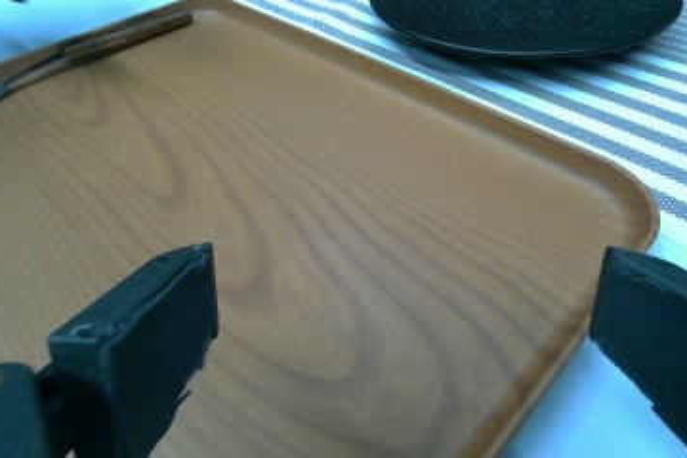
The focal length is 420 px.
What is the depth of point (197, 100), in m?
0.257
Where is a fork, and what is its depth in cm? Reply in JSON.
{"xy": [83, 50], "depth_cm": 30.0}
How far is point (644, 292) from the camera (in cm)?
7.8
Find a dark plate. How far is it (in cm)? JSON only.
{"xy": [527, 29], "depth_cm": 28.4}
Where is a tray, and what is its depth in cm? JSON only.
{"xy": [411, 224], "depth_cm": 17.8}
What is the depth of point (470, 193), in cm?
18.8
